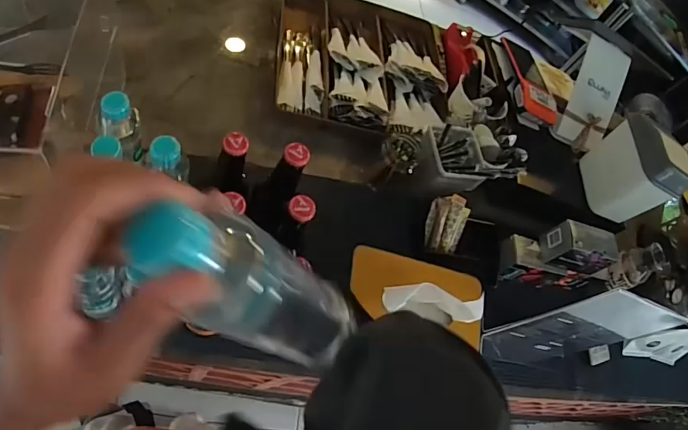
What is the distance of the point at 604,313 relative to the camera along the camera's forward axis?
0.82m

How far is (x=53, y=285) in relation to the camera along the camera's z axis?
0.482ft

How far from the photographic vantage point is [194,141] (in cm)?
69.5

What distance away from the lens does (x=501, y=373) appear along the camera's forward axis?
766 mm

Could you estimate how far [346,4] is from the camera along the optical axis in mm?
956

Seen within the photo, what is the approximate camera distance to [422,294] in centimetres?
57.7

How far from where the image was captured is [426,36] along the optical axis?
964 millimetres

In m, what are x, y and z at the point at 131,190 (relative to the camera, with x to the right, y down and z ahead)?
(-0.077, -0.011, 0.162)

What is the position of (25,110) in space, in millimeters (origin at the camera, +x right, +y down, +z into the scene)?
(-359, -141, 458)

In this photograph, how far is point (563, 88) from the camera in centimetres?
95.4

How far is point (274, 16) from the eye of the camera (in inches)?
34.88

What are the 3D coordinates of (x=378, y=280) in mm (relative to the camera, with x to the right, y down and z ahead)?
(45, 82, 611)
